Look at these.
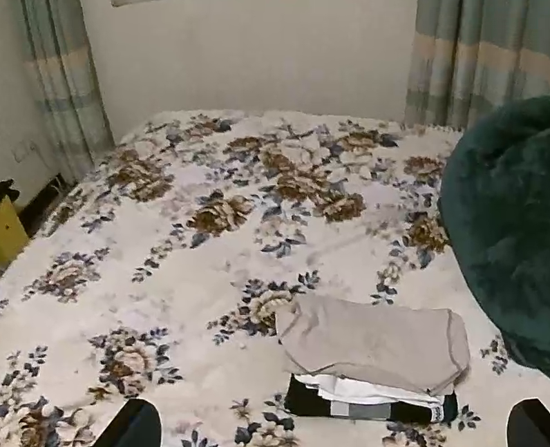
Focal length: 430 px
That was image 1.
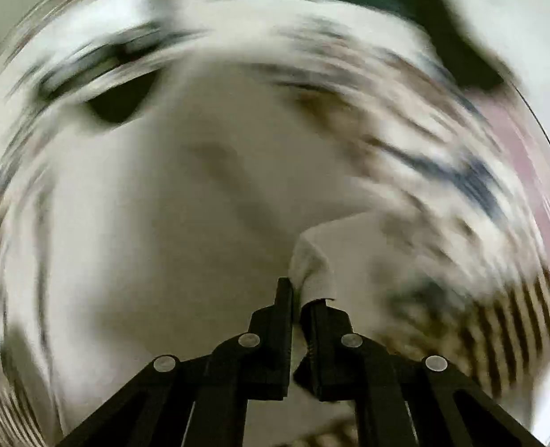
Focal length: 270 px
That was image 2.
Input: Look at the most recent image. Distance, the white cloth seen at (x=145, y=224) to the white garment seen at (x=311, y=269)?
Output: They're about 9.3 cm apart.
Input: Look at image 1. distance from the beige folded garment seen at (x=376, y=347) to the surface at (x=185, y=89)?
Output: approx 172.8 cm
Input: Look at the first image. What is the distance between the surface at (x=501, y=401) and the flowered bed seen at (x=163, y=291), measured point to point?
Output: About 78.6 cm apart.
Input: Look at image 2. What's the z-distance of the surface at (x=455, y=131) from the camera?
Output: That's 14.3 cm.
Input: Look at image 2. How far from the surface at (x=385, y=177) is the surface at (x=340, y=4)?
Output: About 17.5 cm apart.
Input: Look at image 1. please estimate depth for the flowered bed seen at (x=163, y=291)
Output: 98.8 cm from the camera.
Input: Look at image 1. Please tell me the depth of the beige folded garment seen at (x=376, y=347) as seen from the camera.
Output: Approximately 70.6 cm.
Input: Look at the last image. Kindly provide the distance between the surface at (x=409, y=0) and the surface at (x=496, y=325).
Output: My estimate is 30.2 cm.
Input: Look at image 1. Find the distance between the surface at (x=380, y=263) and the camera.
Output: Roughly 99.5 cm from the viewpoint.
